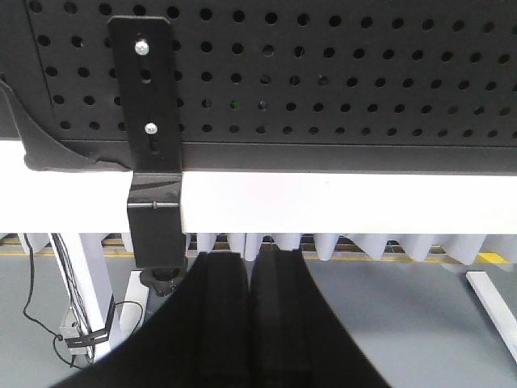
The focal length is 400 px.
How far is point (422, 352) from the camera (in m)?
1.09
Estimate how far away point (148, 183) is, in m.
0.24
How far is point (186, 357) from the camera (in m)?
0.07
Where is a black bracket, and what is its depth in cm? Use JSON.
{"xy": [140, 40], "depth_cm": 20.6}
